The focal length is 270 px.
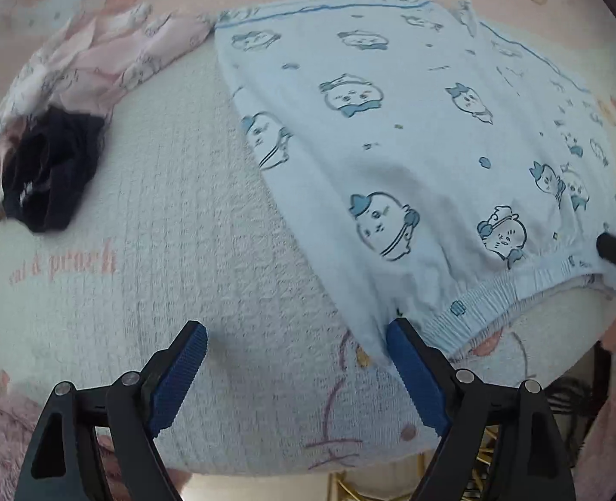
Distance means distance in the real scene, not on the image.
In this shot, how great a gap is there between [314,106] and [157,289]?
14.4 cm

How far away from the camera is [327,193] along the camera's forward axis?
0.13 metres

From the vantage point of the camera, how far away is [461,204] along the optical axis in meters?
0.12

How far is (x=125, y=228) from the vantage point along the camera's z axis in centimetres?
14.0

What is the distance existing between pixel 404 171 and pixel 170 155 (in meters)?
0.14

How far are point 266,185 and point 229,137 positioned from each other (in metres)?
0.04

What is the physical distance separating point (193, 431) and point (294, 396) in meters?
0.06

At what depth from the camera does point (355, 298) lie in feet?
0.39

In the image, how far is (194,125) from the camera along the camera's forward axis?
156mm

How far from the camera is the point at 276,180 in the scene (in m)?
0.14

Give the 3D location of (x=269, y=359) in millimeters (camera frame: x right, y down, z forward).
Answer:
(-18, 51, 117)

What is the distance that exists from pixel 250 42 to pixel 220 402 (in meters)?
0.27

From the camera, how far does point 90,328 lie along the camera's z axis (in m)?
0.13

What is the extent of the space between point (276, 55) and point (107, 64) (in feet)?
0.57

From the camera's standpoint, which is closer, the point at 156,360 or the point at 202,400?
the point at 156,360

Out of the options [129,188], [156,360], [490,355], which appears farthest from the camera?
[129,188]

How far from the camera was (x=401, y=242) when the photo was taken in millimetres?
122

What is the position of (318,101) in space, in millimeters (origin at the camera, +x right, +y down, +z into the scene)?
(8, -95, 150)

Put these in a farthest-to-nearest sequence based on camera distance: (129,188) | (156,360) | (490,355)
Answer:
1. (129,188)
2. (490,355)
3. (156,360)

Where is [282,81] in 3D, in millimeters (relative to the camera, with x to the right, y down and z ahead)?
(-16, -118, 158)

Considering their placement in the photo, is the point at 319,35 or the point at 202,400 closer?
the point at 202,400

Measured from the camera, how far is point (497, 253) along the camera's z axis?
11.6 centimetres
